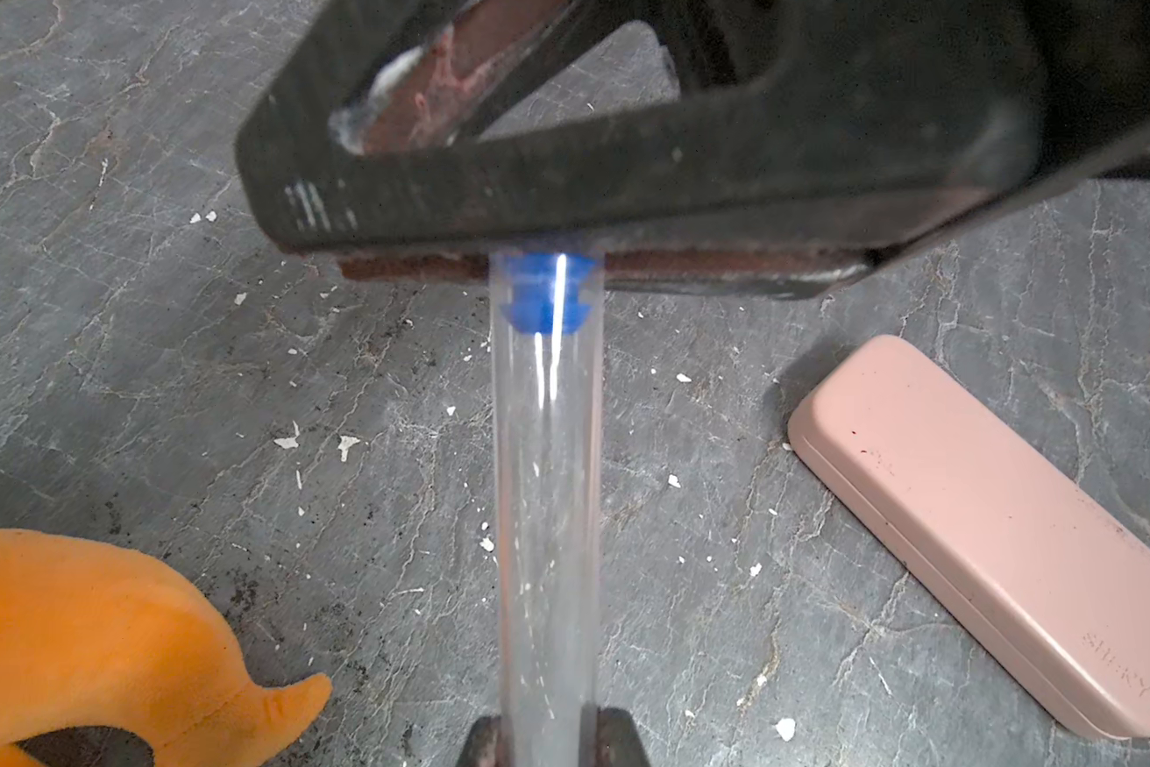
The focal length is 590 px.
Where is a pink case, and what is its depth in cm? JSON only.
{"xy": [1053, 585], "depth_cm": 22.6}
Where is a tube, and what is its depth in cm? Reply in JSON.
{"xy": [538, 705], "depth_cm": 8.2}
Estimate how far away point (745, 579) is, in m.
0.245
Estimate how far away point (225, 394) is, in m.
0.256
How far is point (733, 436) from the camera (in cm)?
27.3
